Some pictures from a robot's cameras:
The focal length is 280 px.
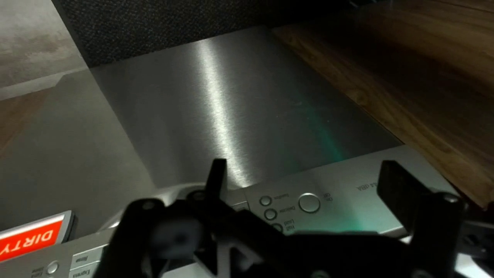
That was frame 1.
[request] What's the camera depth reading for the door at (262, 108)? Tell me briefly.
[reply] The depth of the door at (262, 108) is 46.4 centimeters.
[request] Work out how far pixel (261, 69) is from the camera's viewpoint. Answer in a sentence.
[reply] Relative to the camera, pixel (261, 69) sits at a depth of 59.5 centimeters.
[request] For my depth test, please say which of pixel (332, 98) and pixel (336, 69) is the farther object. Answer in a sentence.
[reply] Comparing how far pixel (332, 98) and pixel (336, 69) are from the camera, the farther is pixel (336, 69).
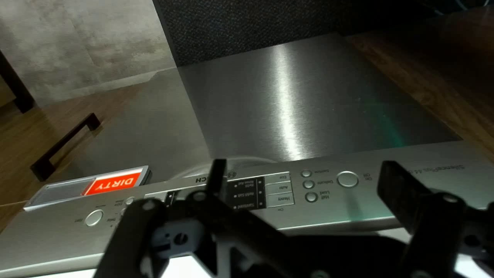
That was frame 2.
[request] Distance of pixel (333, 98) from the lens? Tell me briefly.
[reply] The camera depth at pixel (333, 98) is 48.8 centimeters.
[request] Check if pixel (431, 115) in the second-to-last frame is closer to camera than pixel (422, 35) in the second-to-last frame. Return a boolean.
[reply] true
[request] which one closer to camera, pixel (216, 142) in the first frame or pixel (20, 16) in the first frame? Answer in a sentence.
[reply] Comparing how far pixel (216, 142) in the first frame and pixel (20, 16) in the first frame are from the camera, the nearer is pixel (216, 142) in the first frame.
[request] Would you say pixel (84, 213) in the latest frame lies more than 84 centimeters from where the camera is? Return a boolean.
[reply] false
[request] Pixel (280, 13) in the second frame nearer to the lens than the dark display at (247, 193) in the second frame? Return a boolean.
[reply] false
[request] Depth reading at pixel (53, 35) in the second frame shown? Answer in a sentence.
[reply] The distance from the camera to pixel (53, 35) in the second frame shown is 100.4 centimeters.
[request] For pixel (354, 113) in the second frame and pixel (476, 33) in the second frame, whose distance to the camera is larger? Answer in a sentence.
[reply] Of pixel (354, 113) in the second frame and pixel (476, 33) in the second frame, the one farther from the camera is pixel (476, 33) in the second frame.
